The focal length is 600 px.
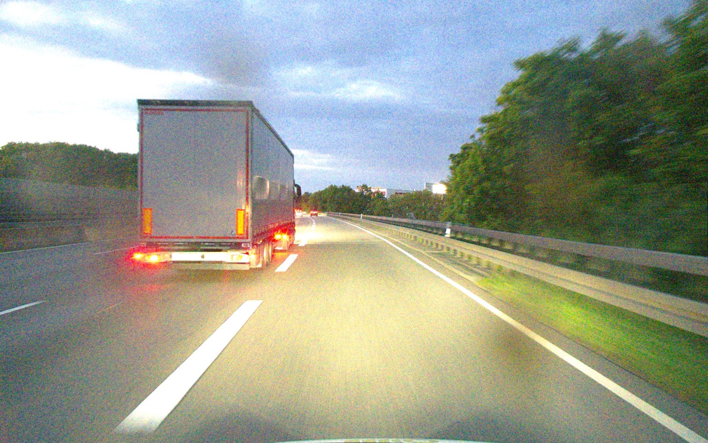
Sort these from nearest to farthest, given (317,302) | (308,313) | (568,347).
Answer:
(568,347) → (308,313) → (317,302)

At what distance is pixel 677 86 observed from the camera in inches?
627

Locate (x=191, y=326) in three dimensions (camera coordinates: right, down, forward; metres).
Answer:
(-2.33, 1.42, 8.23)

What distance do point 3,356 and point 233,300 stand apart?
18.0 ft

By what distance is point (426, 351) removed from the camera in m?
6.90

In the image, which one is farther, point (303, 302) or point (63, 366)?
point (303, 302)

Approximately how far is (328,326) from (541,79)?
17572 mm

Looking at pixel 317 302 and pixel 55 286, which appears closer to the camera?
pixel 317 302

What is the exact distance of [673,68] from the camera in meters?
18.4

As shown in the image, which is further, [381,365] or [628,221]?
[628,221]

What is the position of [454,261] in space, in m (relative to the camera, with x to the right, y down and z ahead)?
(3.00, 1.31, 18.93)

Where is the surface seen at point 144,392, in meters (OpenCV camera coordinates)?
(-1.87, 1.45, 5.19)

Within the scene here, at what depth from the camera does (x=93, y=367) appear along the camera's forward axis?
6014 mm

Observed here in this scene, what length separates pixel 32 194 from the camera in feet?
235

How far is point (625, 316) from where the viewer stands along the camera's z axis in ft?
26.8

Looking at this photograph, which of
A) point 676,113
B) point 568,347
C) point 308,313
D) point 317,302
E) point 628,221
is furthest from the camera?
point 676,113

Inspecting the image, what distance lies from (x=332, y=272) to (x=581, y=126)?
14621 mm

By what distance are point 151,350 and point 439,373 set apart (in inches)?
129

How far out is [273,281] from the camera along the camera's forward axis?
13.7 meters

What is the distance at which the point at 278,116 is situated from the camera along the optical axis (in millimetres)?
12182

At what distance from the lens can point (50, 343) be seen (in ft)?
23.3

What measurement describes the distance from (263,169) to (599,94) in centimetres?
1370

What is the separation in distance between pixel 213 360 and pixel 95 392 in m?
1.41
